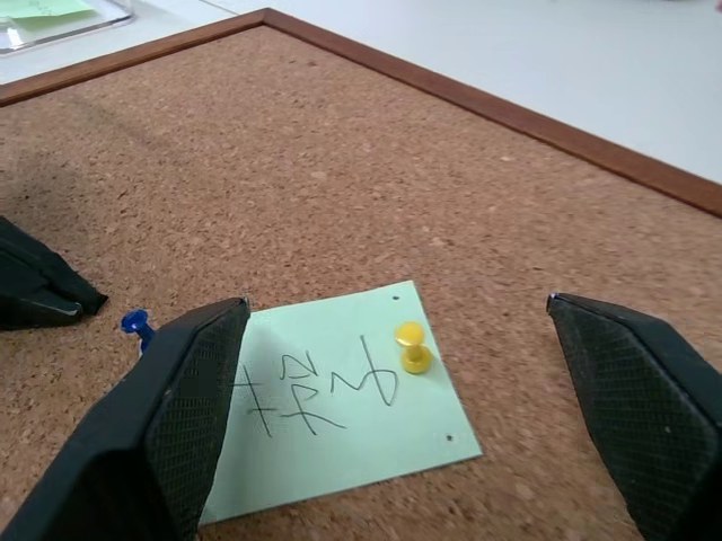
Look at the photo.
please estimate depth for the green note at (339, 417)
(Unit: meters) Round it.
Around 0.10 m
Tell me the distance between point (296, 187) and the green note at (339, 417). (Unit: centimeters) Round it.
Around 9 cm
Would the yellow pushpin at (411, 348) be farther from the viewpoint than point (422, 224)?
No
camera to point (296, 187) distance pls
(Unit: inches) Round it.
Around 6 in
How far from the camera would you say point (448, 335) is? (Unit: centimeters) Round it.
Around 12 cm
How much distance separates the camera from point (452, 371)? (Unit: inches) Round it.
Around 4 in
